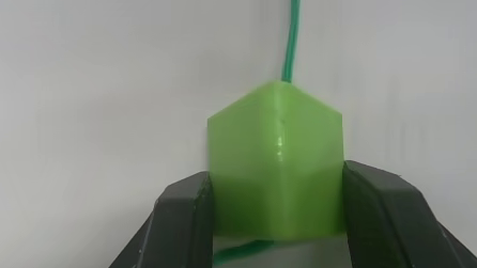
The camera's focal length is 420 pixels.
How wide does the hand have to open to take the light green block at (x=276, y=143)?
1.2 in
What depth would a depth sensor at the camera report for the light green block at (x=276, y=143)?
3.3 in
